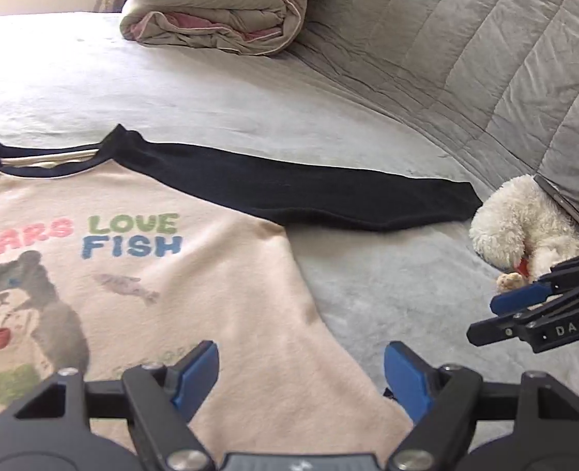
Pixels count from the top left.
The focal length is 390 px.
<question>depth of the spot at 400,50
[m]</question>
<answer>0.852 m</answer>
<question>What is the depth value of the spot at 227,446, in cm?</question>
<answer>18.1 cm</answer>
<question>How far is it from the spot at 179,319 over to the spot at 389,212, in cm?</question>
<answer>30.2 cm</answer>
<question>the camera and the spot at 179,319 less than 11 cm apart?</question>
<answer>no</answer>
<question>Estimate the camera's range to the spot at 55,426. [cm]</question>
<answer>5.9 cm</answer>
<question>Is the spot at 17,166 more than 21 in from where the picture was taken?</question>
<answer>no</answer>
